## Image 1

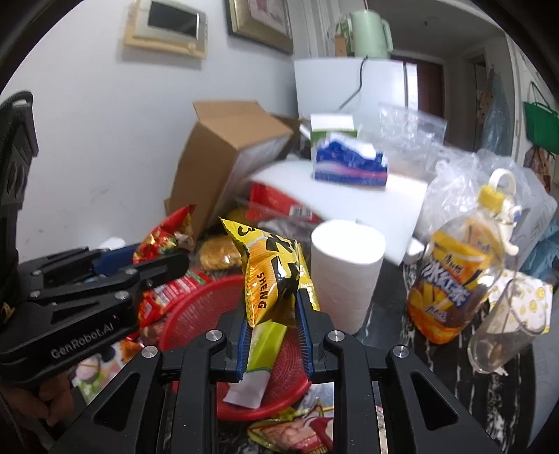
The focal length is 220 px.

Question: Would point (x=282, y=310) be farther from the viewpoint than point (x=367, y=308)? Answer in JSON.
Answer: {"value": false}

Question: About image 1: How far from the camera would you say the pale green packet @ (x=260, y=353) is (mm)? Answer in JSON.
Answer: {"value_mm": 207}

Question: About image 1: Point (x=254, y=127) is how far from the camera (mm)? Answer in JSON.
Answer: {"value_mm": 352}

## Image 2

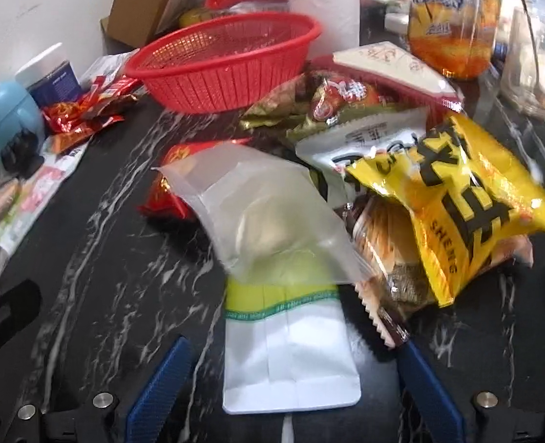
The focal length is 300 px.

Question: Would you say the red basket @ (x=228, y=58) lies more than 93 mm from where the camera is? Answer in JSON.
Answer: {"value": true}

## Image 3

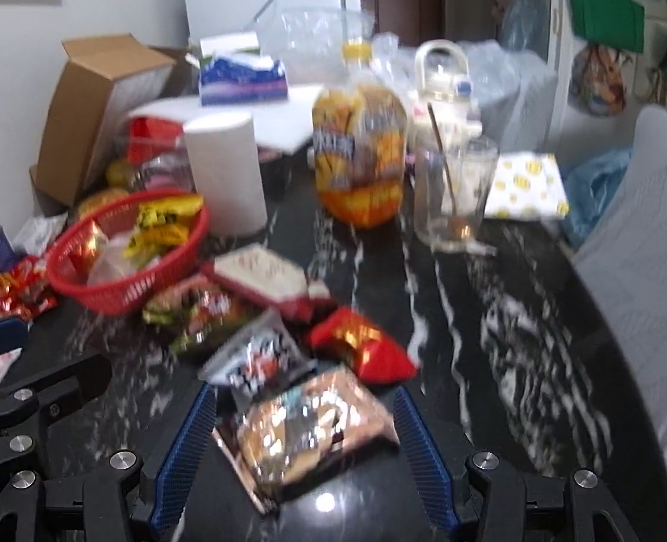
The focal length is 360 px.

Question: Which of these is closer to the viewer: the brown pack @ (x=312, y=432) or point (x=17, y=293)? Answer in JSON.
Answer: {"value": "brown pack @ (x=312, y=432)"}

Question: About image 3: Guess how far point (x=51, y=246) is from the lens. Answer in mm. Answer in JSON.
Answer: {"value_mm": 394}

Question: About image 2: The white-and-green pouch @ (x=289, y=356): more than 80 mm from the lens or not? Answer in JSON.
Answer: {"value": true}

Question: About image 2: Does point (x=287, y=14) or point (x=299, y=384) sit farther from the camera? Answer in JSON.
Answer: {"value": "point (x=287, y=14)"}

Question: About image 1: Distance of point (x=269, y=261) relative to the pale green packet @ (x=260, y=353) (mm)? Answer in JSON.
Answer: {"value_mm": 147}

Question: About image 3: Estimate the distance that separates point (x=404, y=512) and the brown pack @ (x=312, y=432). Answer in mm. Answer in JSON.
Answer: {"value_mm": 76}

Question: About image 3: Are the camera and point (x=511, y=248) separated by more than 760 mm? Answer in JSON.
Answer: {"value": false}

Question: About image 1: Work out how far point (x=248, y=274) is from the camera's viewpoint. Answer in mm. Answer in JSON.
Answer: {"value_mm": 106}

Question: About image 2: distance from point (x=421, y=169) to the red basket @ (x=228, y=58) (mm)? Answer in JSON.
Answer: {"value_mm": 141}

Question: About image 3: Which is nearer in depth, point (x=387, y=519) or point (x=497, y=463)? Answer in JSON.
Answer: {"value": "point (x=497, y=463)"}

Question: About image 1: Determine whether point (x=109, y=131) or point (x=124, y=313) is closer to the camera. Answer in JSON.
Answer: {"value": "point (x=124, y=313)"}

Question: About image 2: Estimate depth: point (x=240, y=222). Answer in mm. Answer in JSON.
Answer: {"value_mm": 98}

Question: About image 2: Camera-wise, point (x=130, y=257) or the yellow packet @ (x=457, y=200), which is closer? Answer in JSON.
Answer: {"value": "yellow packet @ (x=457, y=200)"}

